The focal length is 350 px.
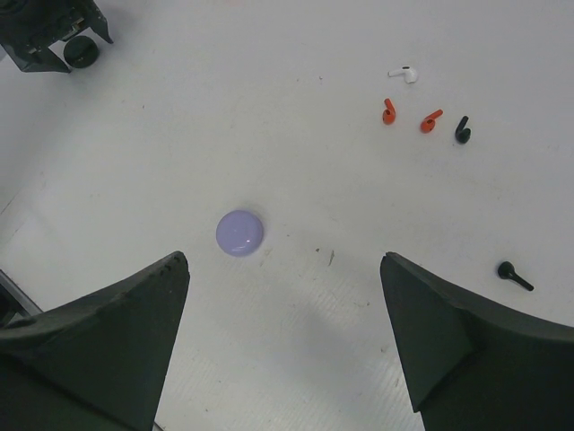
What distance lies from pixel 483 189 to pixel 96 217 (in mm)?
439

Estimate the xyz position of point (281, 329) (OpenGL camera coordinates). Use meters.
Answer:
(-0.007, -0.110, -0.345)

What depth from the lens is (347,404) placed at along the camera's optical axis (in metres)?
0.314

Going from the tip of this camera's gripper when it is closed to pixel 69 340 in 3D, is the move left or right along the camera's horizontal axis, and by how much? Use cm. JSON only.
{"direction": "left", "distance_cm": 4.2}

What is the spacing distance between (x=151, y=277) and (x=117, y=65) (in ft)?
1.613

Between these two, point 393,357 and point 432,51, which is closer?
point 393,357

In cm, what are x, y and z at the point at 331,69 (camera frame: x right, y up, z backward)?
(5.2, 17.8, -41.8)

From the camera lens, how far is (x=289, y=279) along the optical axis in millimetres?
357

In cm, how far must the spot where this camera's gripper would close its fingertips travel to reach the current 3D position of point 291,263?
21.4

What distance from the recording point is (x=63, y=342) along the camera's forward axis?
6.6 centimetres

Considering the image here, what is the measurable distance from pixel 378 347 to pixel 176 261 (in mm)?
251

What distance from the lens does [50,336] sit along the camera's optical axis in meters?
0.064

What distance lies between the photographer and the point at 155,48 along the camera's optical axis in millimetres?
486

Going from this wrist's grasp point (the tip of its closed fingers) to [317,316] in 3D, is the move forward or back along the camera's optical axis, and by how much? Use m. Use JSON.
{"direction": "forward", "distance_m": 0.192}

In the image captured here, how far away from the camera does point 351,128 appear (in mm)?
391

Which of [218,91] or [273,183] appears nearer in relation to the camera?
[273,183]

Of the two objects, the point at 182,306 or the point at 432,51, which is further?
the point at 432,51

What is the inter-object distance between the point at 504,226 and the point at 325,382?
225 mm

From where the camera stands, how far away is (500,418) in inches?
2.80

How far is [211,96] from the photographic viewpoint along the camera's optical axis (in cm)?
44.3

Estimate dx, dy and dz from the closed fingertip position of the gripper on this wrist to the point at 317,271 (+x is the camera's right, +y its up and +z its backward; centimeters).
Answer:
(3.1, -3.6, -20.4)

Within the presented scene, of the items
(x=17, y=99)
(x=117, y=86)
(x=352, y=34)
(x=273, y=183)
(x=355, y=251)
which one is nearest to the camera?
(x=355, y=251)

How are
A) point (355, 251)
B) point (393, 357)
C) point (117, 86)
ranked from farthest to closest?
point (117, 86), point (355, 251), point (393, 357)

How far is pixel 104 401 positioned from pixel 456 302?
90 mm

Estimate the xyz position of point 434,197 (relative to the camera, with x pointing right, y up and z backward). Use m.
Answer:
(0.147, 0.020, -0.351)

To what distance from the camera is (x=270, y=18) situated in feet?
1.510

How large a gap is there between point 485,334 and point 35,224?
0.520m
